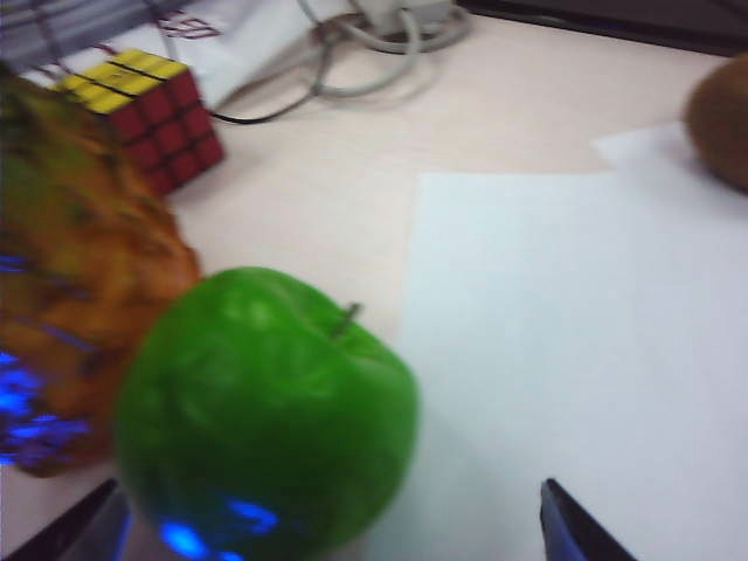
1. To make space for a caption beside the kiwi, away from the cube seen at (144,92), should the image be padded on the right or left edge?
right
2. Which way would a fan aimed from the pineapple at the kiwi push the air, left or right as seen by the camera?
right
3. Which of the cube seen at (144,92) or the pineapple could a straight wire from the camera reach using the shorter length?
the pineapple
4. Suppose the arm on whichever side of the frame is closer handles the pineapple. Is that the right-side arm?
no
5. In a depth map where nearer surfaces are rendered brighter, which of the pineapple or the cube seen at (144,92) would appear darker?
the cube
